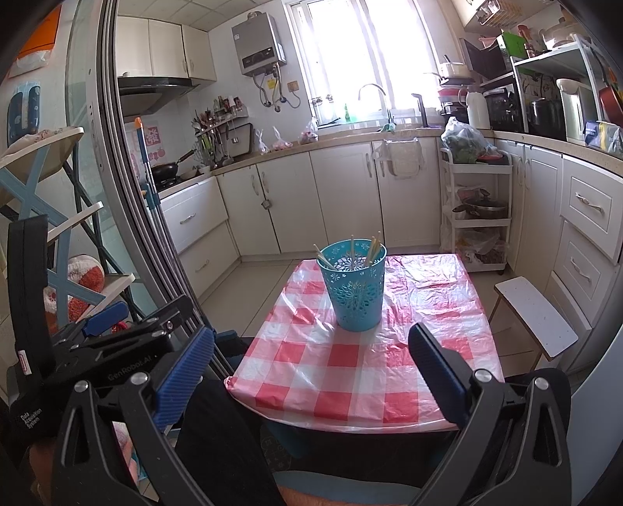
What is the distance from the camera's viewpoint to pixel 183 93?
4.772 ft

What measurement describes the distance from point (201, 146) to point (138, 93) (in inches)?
35.54

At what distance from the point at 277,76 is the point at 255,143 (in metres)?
0.618

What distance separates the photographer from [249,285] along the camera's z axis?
159.1 cm

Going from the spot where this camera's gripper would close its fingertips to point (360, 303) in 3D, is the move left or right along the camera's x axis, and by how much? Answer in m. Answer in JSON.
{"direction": "right", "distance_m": 0.090}

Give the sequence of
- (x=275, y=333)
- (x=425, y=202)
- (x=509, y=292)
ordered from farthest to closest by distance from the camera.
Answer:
(x=425, y=202), (x=509, y=292), (x=275, y=333)

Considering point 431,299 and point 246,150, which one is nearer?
point 431,299

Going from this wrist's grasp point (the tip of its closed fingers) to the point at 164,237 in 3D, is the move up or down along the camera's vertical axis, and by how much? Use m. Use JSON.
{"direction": "up", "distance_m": 0.111}

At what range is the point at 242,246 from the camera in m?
1.813

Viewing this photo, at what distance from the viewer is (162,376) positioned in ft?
0.229

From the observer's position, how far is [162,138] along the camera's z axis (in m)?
1.602

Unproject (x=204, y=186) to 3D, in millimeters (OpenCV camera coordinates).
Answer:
(-710, -497, 1432)

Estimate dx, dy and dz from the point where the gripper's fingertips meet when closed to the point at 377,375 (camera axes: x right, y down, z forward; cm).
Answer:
(11.3, 16.1, 23.8)

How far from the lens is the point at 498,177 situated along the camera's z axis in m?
0.957

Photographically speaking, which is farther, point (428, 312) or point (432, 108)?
point (432, 108)

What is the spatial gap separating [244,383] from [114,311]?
0.299 m

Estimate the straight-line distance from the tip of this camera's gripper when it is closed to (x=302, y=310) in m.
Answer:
0.454

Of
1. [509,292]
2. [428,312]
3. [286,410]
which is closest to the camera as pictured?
[286,410]

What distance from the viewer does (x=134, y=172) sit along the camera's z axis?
0.425 m

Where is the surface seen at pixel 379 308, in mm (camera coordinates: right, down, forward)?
(137, 96, 463)

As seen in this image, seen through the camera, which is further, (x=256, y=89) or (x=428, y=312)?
(x=256, y=89)

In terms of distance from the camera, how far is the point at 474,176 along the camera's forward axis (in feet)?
3.385

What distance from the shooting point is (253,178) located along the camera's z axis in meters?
1.481

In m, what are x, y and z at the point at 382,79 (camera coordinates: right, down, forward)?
(0.545, -1.395, 1.388)

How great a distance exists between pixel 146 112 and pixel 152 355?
2184 millimetres

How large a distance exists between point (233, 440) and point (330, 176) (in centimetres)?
134.0

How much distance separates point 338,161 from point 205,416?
4.345ft
